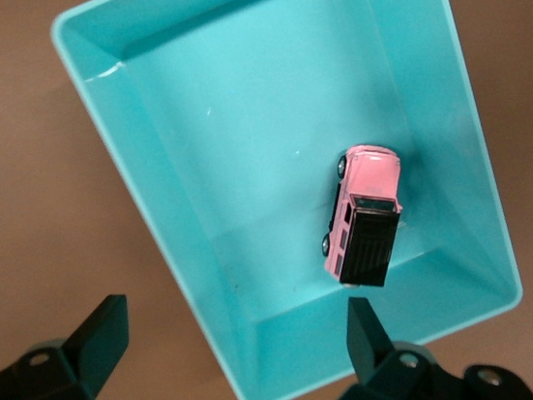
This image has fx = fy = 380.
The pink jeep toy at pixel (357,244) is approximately 2.1 inches in width.
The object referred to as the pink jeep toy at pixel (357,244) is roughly 4.3 inches long.
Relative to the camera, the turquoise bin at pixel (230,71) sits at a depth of 11.8 inches.
